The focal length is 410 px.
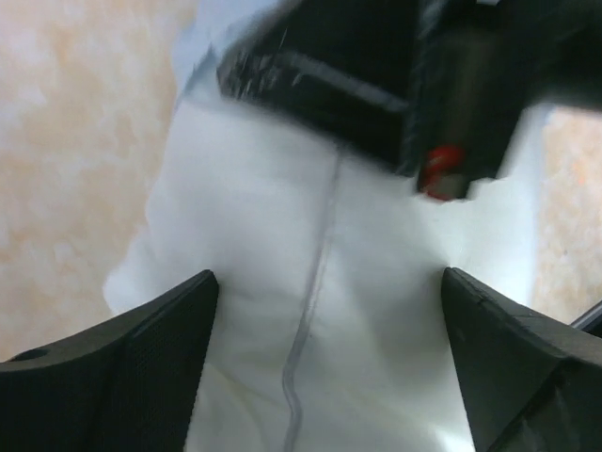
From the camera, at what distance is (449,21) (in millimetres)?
88

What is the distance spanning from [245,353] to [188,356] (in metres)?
0.034

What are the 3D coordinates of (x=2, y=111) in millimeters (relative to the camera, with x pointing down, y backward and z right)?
(-93, -344, -242)

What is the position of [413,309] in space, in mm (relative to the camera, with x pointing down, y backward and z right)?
(30, -144, 41)

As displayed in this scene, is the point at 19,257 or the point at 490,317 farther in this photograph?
the point at 19,257

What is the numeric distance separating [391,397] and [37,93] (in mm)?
370

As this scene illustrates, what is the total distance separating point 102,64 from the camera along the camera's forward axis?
369mm

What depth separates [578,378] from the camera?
6.5cm

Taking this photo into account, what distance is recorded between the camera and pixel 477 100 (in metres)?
0.092

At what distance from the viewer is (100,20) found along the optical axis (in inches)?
14.65

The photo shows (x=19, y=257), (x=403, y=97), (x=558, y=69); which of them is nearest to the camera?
(x=558, y=69)

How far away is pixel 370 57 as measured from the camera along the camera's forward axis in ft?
0.384

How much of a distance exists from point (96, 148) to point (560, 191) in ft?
1.783

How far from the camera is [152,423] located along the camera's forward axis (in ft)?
0.321

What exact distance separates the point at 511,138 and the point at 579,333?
46 millimetres

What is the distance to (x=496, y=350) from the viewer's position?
98mm

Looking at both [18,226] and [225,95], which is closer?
[225,95]

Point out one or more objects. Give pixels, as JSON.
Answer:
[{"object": "pillow", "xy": [328, 283]}]
